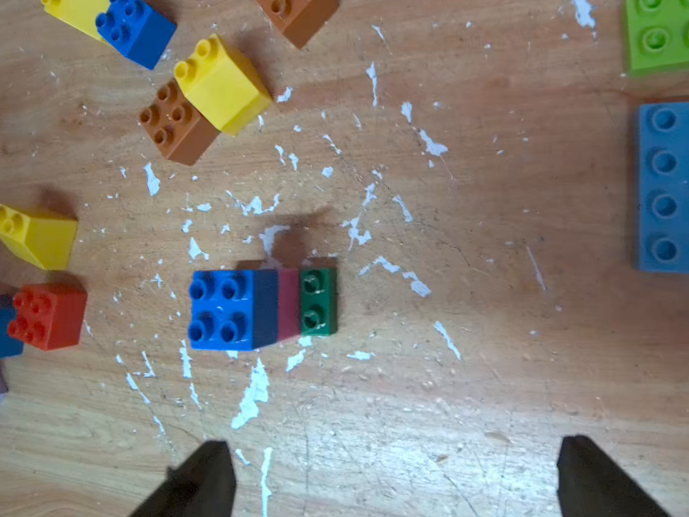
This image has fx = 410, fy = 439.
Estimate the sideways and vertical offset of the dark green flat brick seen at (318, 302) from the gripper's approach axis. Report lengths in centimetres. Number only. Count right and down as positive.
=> [-4.0, 3.5]
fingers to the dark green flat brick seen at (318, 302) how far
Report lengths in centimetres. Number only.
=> 11.8
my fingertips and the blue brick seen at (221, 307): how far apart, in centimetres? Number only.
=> 11.2
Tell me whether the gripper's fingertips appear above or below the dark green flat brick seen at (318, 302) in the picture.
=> below
